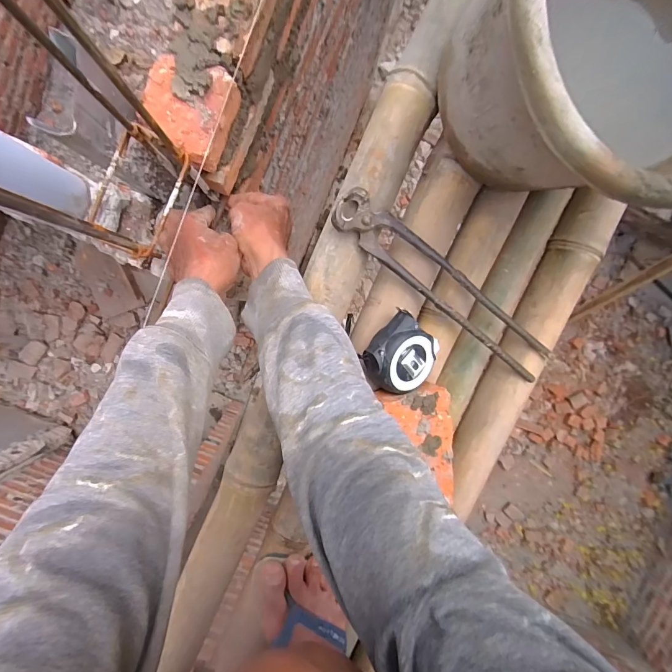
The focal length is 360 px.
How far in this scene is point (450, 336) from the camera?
45.5cm

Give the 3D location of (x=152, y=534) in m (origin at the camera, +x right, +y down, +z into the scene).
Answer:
(-0.129, 0.139, 0.241)

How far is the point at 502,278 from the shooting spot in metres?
0.464

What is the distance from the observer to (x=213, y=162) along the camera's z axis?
1.305 feet

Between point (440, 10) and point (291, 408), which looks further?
point (440, 10)

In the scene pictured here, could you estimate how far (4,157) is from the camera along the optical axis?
0.364m

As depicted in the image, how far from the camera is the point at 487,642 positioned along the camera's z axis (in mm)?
174

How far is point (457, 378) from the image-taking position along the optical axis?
46.8cm

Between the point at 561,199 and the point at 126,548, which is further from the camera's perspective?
the point at 561,199

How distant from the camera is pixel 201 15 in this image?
0.360 meters

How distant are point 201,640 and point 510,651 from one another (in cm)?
44.1

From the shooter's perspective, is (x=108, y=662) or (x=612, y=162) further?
(x=612, y=162)

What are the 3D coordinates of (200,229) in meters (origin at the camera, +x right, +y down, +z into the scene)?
(-0.147, -0.113, 0.385)

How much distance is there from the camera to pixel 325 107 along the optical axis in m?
1.062

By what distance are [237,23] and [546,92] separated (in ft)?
1.023

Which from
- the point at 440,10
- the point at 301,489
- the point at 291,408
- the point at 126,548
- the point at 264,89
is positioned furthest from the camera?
the point at 264,89

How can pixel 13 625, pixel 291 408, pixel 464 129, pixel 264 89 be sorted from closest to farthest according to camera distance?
pixel 13 625
pixel 291 408
pixel 464 129
pixel 264 89

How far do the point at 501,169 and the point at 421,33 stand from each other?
18.1 cm

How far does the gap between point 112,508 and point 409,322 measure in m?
0.306

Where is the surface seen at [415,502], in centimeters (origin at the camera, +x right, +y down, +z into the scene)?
(5.3, 11.3, 24.1)

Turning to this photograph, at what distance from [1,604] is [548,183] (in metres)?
0.507

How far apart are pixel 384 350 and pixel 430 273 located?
0.125m

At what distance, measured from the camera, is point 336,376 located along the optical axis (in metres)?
0.308
